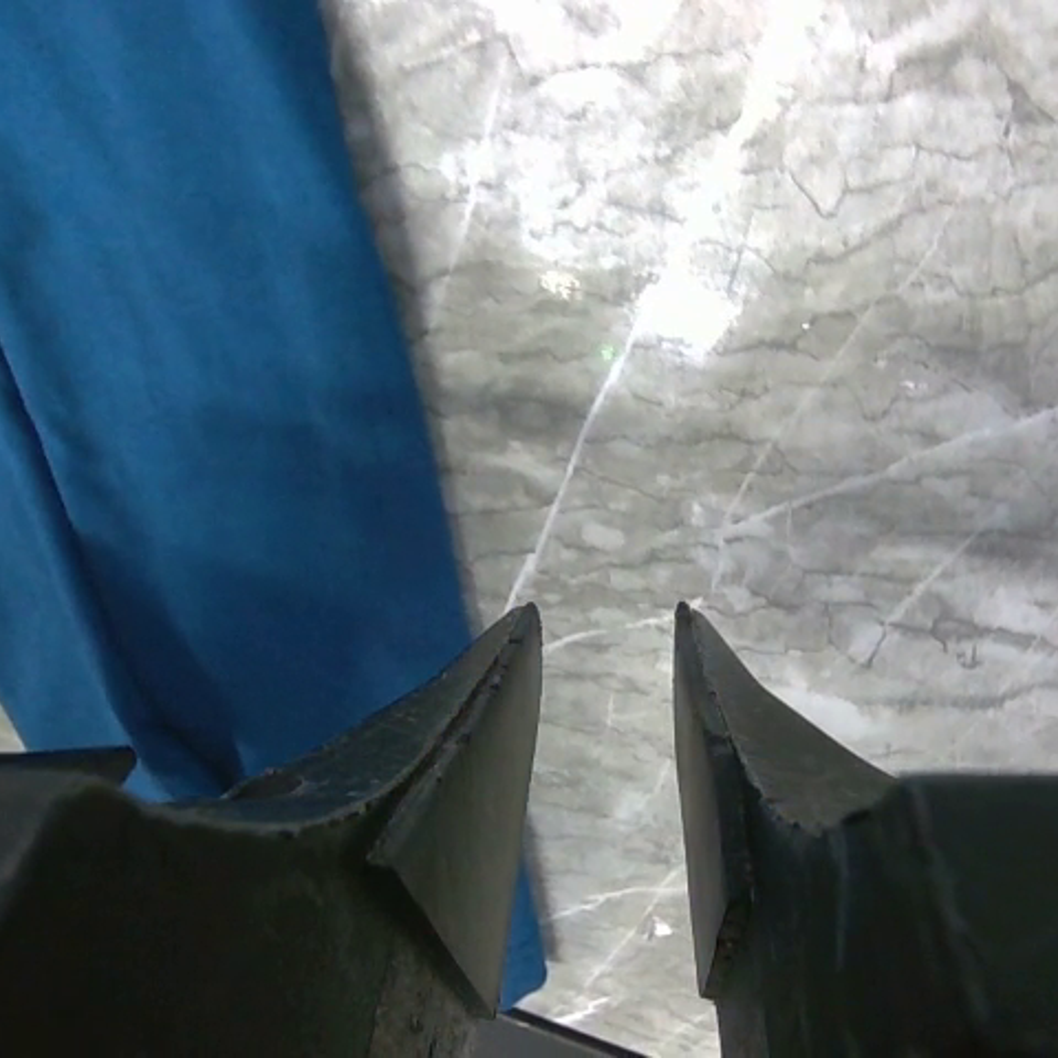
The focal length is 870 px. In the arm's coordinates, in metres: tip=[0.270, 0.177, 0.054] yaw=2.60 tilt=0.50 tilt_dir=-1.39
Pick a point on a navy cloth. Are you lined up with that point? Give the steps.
Navy cloth: pixel (184, 552)
Going straight down, the gripper lands at: (681, 517)
Gap right in the picture ≈ -0.140 m
Gap up in the picture ≈ -0.032 m
Picture right, in the arm's axes = (cos(yaw), sin(yaw)) = (cos(2.60), sin(2.60)) = (-0.857, 0.516)
Picture up, in the arm's axes = (-sin(yaw), cos(yaw)) = (-0.516, -0.857)
Move = gap right × picture right + gap up × picture up = -0.140 × (-0.857, 0.516) + (-0.032) × (-0.516, -0.857) = (0.136, -0.045) m
Goal = tip + move = (0.270, 0.177) + (0.136, -0.045) = (0.406, 0.132) m
Length of the move = √(0.136² + (-0.045)²) = 0.143 m
Lined up (within 0.02 m)? 0.143 ≥ 0.02, so no
